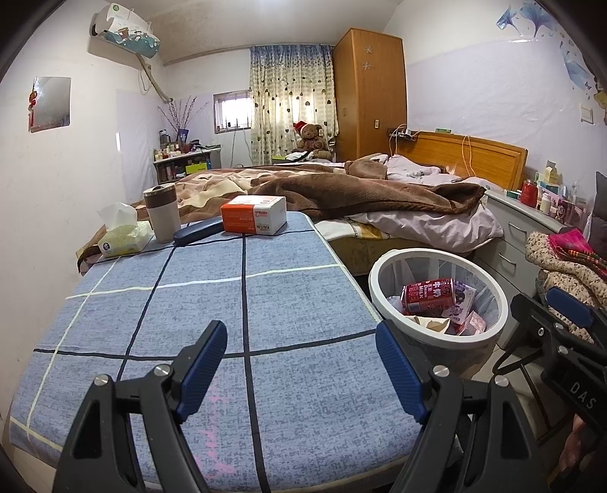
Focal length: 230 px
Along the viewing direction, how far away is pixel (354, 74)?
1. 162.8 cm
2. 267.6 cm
1. 162.8 cm
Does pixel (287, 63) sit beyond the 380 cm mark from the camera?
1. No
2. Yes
1. No
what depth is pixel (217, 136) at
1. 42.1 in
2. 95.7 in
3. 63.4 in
2. 95.7 in
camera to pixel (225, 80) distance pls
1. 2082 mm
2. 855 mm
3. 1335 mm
1. 2082 mm
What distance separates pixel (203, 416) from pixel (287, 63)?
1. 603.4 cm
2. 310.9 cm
2. 310.9 cm
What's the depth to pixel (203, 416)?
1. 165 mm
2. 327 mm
1. 165 mm
